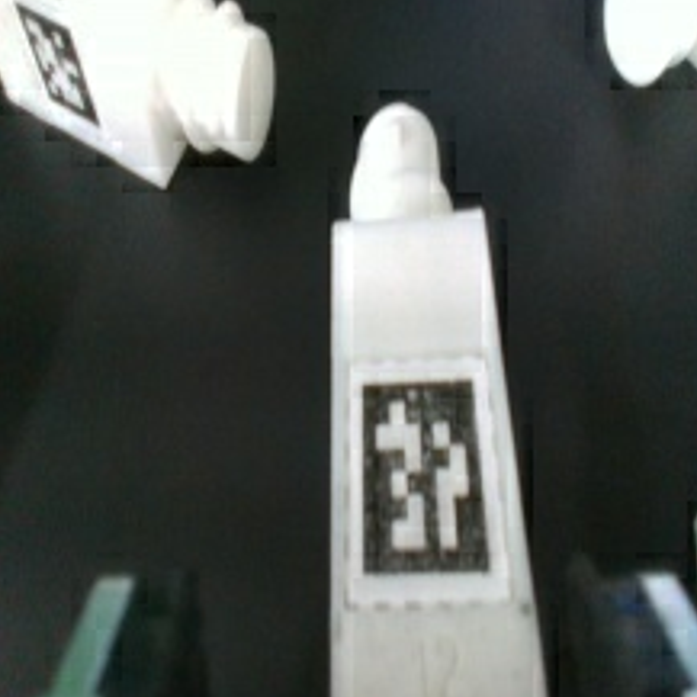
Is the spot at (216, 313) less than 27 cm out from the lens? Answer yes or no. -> Yes.
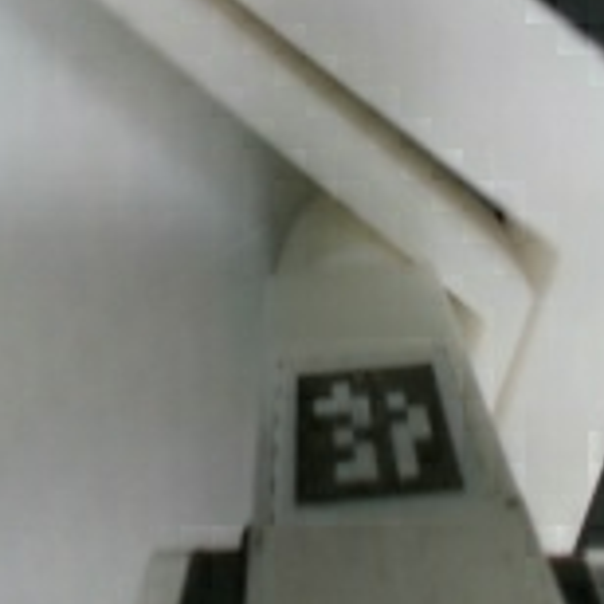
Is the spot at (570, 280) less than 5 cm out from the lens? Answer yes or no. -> No.
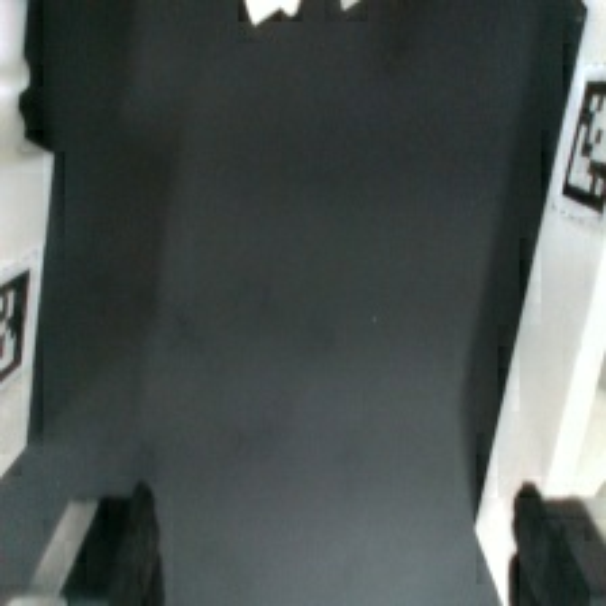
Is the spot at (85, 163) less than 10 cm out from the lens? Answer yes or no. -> No.
